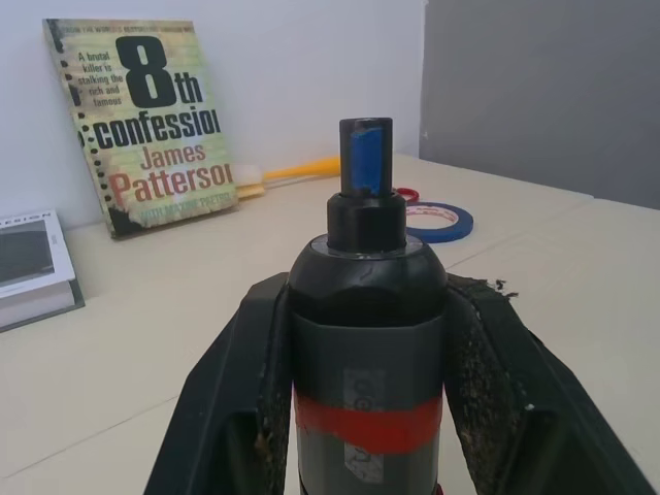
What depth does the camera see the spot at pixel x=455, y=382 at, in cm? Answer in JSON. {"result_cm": 8.1}
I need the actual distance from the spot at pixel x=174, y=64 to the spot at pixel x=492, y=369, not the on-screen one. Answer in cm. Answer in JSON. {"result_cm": 54.7}
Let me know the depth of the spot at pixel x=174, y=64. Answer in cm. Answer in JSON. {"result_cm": 49.8}
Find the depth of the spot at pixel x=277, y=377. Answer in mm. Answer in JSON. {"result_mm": 69}
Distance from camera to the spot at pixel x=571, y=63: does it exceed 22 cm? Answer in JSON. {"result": true}
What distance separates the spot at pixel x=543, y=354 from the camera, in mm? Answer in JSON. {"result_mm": 65}
